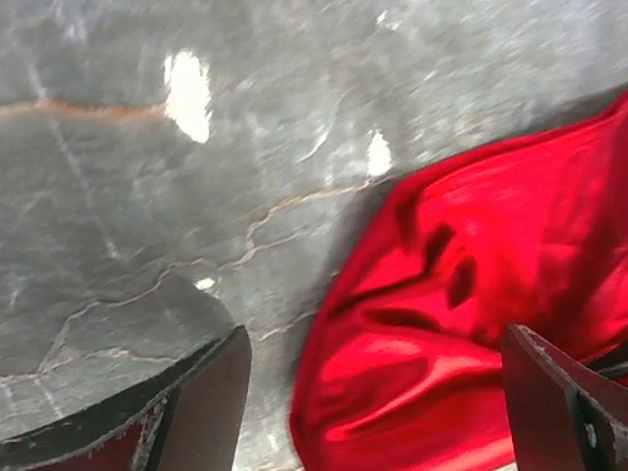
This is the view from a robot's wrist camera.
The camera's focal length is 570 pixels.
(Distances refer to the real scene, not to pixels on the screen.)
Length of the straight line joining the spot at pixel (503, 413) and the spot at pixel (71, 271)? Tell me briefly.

~13.7 cm

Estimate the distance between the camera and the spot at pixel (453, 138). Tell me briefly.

About 17.4 cm.

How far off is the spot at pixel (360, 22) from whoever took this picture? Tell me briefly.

Approximately 14.7 cm.

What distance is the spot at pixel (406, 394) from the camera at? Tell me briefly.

Estimated at 17.2 cm.

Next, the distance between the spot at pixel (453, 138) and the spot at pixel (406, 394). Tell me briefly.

Estimated: 8.1 cm.

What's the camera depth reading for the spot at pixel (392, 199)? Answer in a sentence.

It's about 16.8 cm away.

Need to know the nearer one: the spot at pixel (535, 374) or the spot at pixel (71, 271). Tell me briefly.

The spot at pixel (535, 374), I think.

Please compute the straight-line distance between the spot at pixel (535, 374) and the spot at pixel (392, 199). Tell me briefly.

About 7.3 cm apart.

